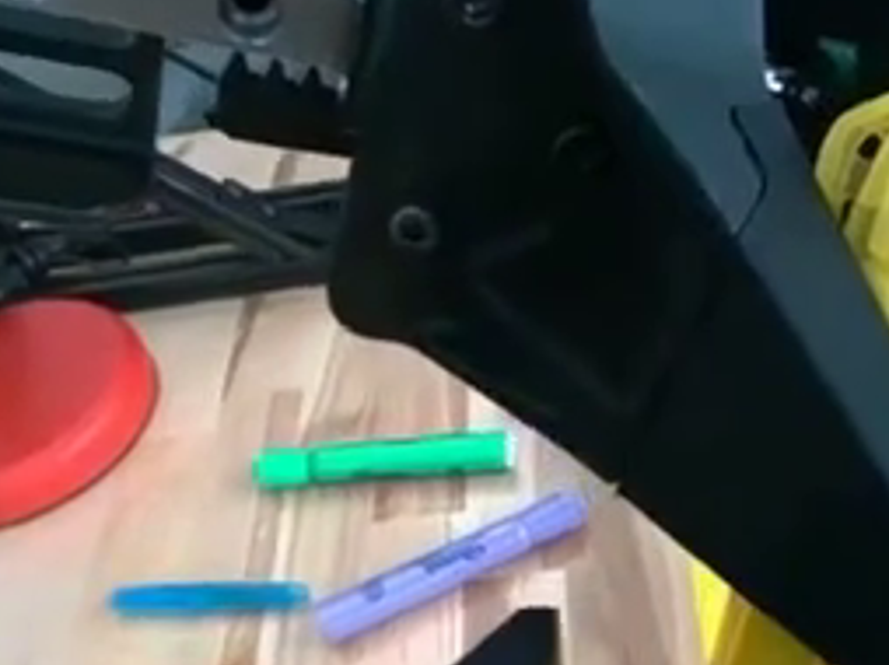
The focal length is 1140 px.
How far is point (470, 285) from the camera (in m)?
0.12
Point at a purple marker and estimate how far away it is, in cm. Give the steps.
Pixel: (365, 607)
Edge pixels: (318, 628), (585, 505)
Size in pixels = √((585 - 318)² + (628 - 505)²) = 294 px
True size ≈ 12.3 cm
Depth = focal length · true size / size in pixels = 1140 · 12.3 / 294 = 47.7 cm
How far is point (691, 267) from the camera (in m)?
0.09
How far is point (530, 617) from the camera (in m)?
0.10
